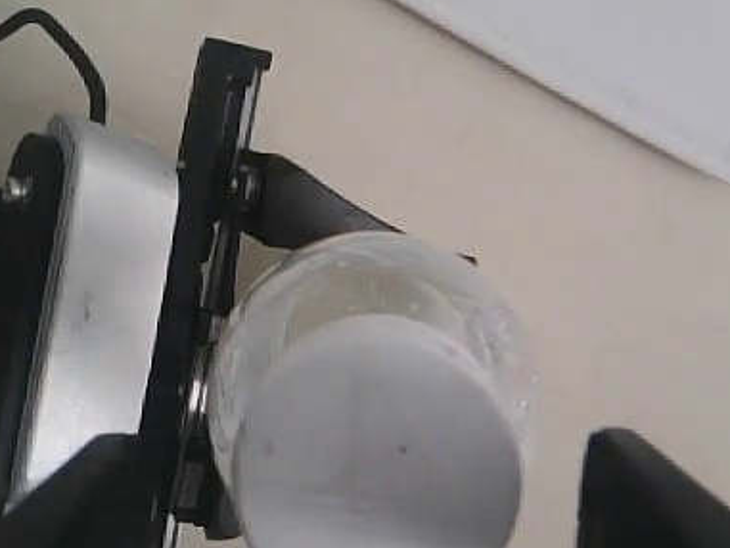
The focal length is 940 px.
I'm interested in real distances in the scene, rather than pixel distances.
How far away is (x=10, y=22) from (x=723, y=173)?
281mm

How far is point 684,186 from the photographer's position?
0.369 meters

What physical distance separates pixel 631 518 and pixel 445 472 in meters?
0.030

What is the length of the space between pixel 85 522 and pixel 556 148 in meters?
0.302

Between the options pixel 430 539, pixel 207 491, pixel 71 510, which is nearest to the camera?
pixel 71 510

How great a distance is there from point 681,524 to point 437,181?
0.916 ft

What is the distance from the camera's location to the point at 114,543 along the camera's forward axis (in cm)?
10.4

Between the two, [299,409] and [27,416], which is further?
[27,416]

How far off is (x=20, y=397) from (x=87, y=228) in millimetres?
36

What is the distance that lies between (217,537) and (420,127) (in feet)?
0.576

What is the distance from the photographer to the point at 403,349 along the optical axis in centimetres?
12.7

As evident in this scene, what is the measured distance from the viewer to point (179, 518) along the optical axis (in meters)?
0.278

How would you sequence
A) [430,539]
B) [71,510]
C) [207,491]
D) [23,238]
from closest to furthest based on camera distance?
[71,510] < [430,539] < [23,238] < [207,491]

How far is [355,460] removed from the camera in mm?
126

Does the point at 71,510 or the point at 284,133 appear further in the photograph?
the point at 284,133

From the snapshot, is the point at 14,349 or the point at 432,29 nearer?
the point at 14,349

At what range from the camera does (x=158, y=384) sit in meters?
0.262

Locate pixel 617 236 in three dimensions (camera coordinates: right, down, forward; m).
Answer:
(0.098, -0.015, 0.366)

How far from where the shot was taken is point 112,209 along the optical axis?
188 millimetres

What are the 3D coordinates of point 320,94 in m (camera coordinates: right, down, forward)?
(-0.017, -0.070, 0.366)

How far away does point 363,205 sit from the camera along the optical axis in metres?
0.363

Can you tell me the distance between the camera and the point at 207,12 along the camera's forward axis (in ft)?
1.205

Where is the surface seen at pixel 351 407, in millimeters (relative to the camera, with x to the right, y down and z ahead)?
(-2, 18, 126)
